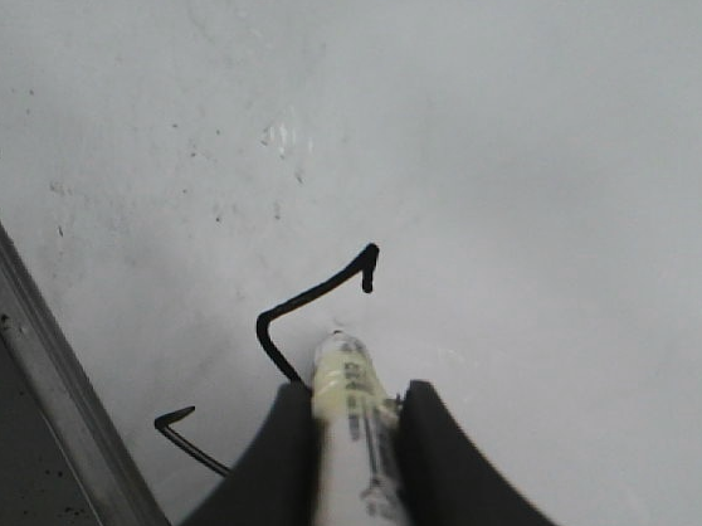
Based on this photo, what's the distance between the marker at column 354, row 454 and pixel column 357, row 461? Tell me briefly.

That's roughly 0.2 cm.

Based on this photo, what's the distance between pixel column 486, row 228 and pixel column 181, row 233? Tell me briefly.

That's roughly 10.8 cm.

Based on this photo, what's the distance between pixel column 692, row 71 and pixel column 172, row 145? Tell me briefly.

That's roughly 17.2 cm.

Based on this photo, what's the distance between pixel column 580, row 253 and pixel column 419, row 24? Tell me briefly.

That's roughly 9.2 cm.

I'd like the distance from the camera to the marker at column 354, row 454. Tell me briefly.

Roughly 9.5 cm.

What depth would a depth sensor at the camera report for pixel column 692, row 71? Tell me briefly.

17.9 cm from the camera.

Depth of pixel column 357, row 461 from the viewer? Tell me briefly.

The camera is 9.3 cm from pixel column 357, row 461.

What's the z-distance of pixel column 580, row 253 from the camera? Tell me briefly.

18.4 cm or so.

